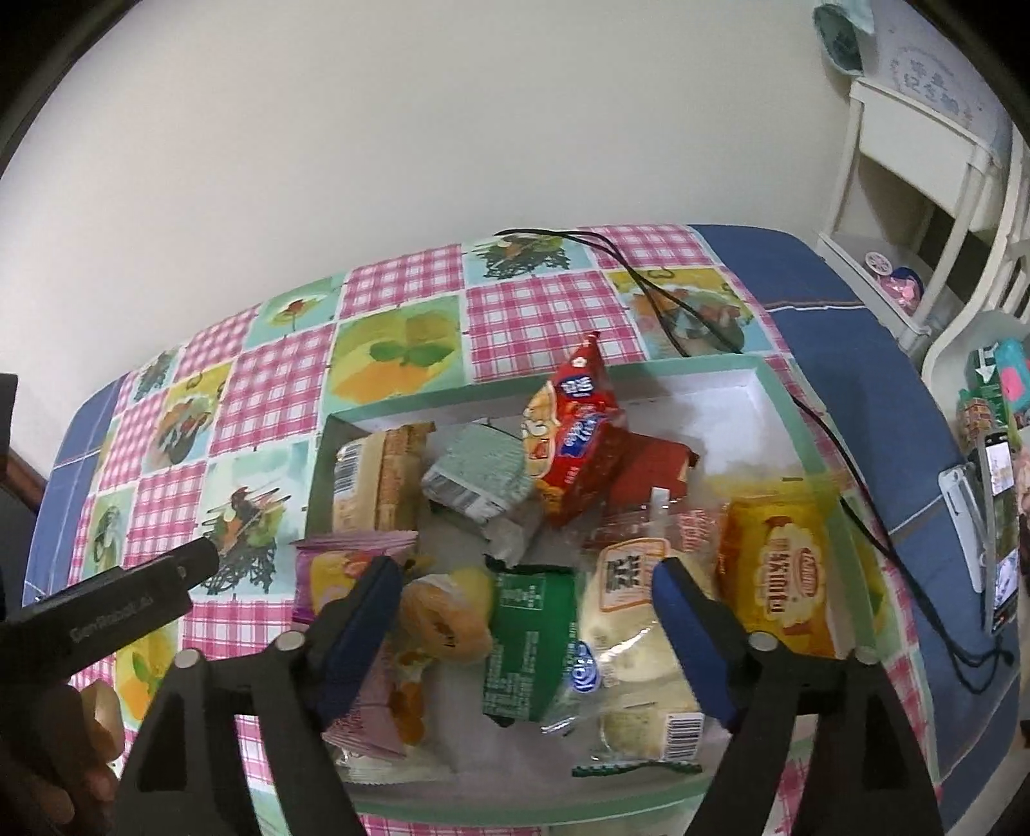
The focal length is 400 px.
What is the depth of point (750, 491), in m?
0.162
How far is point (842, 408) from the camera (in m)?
0.237
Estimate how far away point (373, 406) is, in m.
0.236
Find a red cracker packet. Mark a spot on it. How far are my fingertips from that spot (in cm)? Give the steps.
Where the fingertips would meet: pixel (525, 562), depth ~ 12.9 cm
Red cracker packet: pixel (573, 422), depth ~ 15.9 cm
Ahead = object depth - fingertip depth = 15.9 - 12.9 = 3.0 cm
Right of the fingertips ~ 2.0 cm
Down from the fingertips ~ -4.9 cm
Straight-line distance = sqrt(ahead**2 + right**2 + down**2) = sqrt(3.0**2 + 2.0**2 + (-4.9)**2) = 6.1 cm
